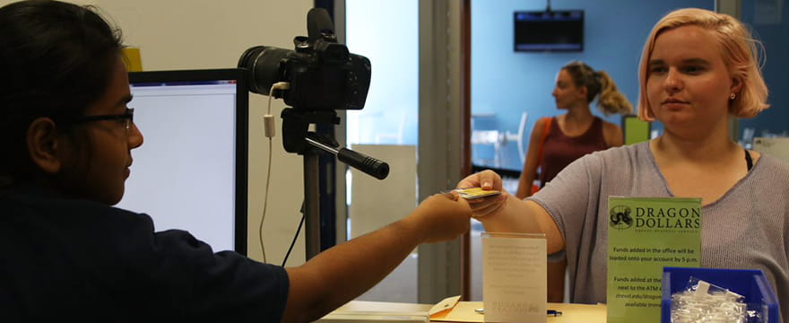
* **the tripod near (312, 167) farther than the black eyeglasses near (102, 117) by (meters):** 0.31
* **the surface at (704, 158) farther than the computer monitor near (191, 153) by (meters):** 0.46
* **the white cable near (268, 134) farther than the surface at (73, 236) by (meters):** 0.40
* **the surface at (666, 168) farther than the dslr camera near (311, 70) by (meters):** 0.60
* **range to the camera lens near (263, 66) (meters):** 1.75
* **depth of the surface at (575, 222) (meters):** 2.29
